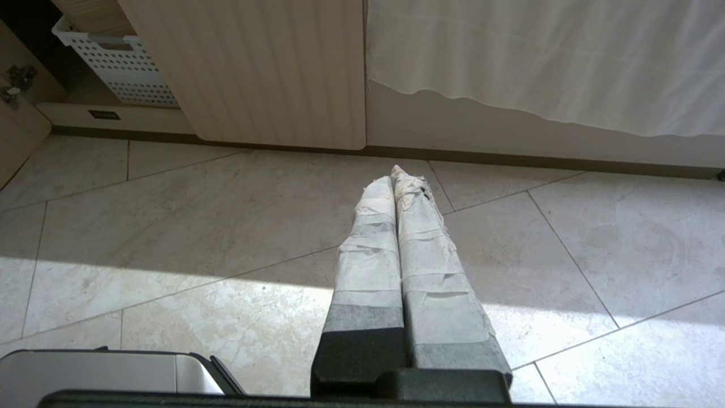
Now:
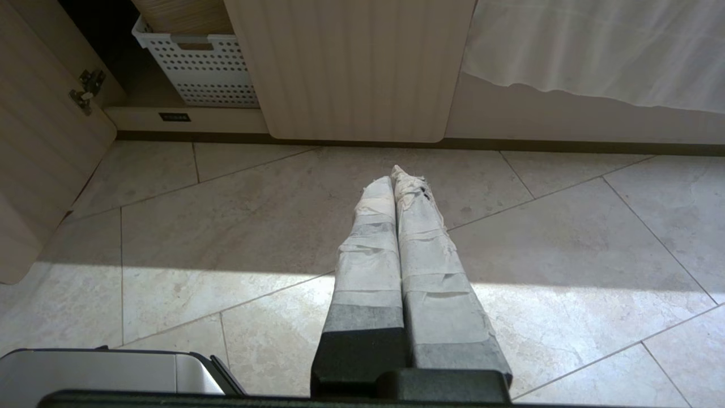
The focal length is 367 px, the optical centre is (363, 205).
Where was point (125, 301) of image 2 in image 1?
[33, 294]
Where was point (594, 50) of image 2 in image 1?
[495, 63]
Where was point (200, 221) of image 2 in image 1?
[121, 219]
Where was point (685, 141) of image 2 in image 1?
[612, 159]
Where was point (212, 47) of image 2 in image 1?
[131, 48]
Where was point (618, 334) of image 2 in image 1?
[512, 353]
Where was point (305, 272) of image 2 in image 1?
[212, 274]
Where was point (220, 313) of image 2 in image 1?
[122, 310]
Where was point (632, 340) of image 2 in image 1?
[525, 360]
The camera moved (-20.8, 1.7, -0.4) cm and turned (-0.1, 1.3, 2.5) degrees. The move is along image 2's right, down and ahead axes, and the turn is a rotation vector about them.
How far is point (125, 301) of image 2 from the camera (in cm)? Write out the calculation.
Match in image 1: (33, 294)
Lens distortion: small
Corrected for the turn = (33, 294) rotated by (0.1, -1.3, -2.5) degrees = (22, 310)
Shift in x = 22 - 125 = -103 px
Pixels from centre = 22 - 363 = -341 px
Depth = (focal length × move right - pixels from centre × move ahead) / shift = (367 × (-20.8) - (-341) × (-0.4)) / (-103) = (-7633.6 - 136.4) / (-103) = -7770 / (-103) = 75.4 cm
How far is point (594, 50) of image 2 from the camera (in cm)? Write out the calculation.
Match in image 1: (495, 63)
Lens distortion: small
Corrected for the turn = (495, 63) rotated by (0.1, -1.3, -2.5) degrees = (479, 58)
Shift in x = 479 - 594 = -115 px
Pixels from centre = 479 - 363 = 116 px
Depth = (focal length × move right - pixels from centre × move ahead) / shift = (367 × (-20.8) - 116 × (-0.4)) / (-115) = (-7633.6 - (-46.4)) / (-115) = -7587.2 / (-115) = 66.0 cm
